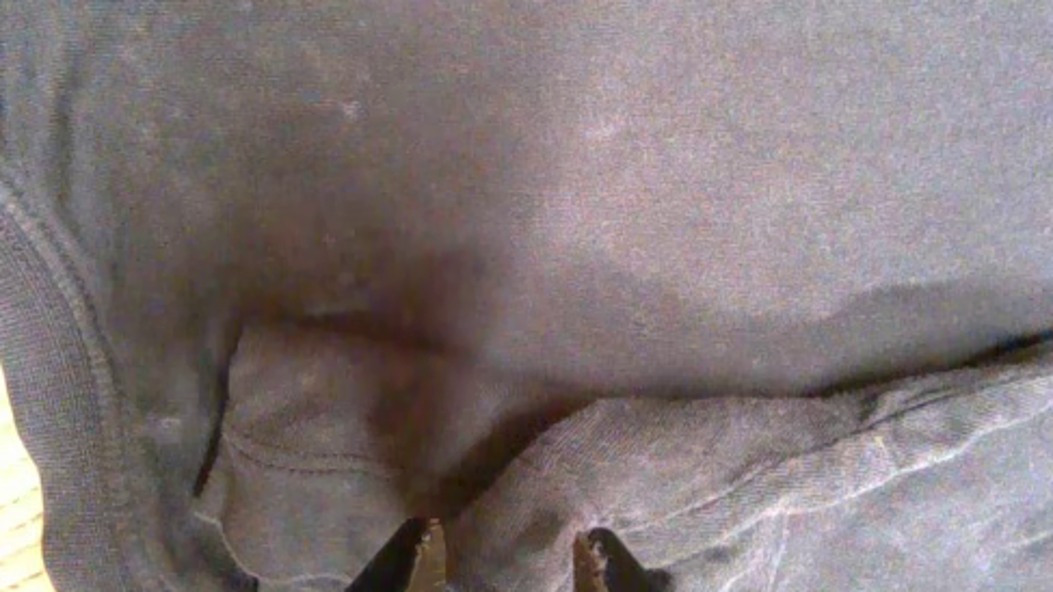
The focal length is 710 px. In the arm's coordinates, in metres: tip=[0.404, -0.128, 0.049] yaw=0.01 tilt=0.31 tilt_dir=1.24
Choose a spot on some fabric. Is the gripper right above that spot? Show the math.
Fabric: at (532, 227)
Spot straight below the gripper: (482, 431)
Gap right in the picture ≈ 0.010 m
Gap up in the picture ≈ 0.041 m
Picture right, in the arm's axes = (cos(yaw), sin(yaw)) = (cos(0.01), sin(0.01)) = (1.000, 0.010)
Picture up, in the arm's axes = (-sin(yaw), cos(yaw)) = (-0.010, 1.000)
Move = gap right × picture right + gap up × picture up = 0.010 × (1.000, 0.010) + 0.041 × (-0.010, 1.000) = (0.010, 0.041) m
Goal = tip + move = (0.404, -0.128) + (0.010, 0.041) = (0.414, -0.087) m
Distance to move = √(0.010² + 0.041²) = 0.042 m
Lined up (within 0.02 m)? 0.042 ≥ 0.02, so no
